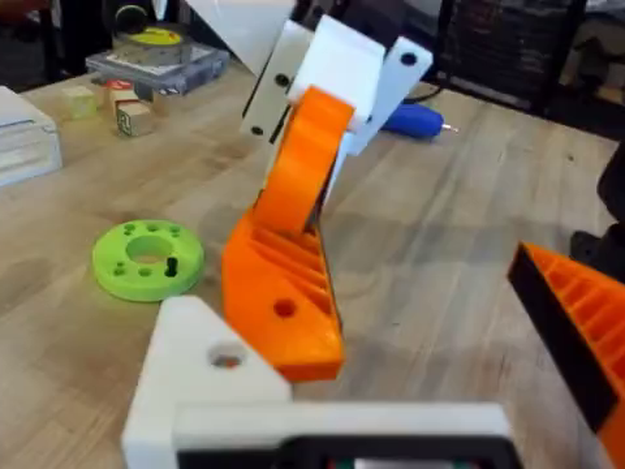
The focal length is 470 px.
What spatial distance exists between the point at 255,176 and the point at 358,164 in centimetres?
14.5

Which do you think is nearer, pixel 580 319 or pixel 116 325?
pixel 580 319

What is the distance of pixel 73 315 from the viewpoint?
343 mm

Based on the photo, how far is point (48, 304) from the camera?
347mm

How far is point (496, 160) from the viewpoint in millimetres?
703

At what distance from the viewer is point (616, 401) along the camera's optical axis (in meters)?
0.117

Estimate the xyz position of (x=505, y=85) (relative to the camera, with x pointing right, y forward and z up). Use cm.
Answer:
(70.2, 176.6, 54.2)

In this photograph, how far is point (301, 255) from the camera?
162 millimetres

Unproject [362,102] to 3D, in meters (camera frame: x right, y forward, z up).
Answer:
(0.020, 0.188, 0.052)

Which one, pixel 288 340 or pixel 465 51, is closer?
pixel 288 340

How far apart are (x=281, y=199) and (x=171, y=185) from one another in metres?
0.364

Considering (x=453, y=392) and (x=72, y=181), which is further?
(x=72, y=181)

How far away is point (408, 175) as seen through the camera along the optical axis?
0.617 m

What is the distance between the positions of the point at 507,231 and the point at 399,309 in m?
0.211

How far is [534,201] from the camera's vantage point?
2.040 ft

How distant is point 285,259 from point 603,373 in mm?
92

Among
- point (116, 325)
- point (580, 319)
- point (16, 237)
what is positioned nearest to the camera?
point (580, 319)

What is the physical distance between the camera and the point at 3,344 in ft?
1.028

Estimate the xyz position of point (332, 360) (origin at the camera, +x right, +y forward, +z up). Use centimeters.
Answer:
(0.5, 11.9, -3.2)

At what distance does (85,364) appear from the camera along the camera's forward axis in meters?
0.313

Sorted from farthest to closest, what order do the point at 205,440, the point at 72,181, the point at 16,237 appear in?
the point at 72,181 → the point at 16,237 → the point at 205,440

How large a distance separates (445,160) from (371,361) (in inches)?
15.55

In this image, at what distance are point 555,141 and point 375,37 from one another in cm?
70.0
